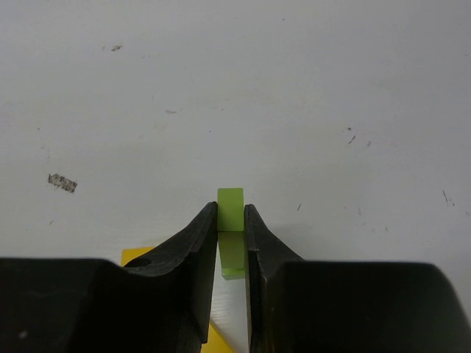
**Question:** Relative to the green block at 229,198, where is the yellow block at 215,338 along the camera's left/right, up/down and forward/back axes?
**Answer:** 1.1 centimetres to the left / 9.3 centimetres down / 4.5 centimetres forward

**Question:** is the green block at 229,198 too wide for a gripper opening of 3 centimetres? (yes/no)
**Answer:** No

